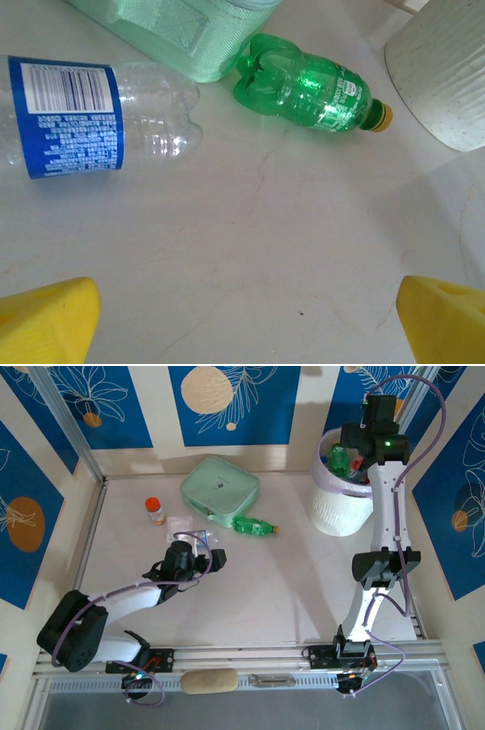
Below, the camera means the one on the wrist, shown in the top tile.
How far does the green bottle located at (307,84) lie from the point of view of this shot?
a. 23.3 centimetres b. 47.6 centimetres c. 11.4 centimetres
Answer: a. 23.3 centimetres
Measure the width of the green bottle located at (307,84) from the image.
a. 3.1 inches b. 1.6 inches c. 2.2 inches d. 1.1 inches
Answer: c. 2.2 inches
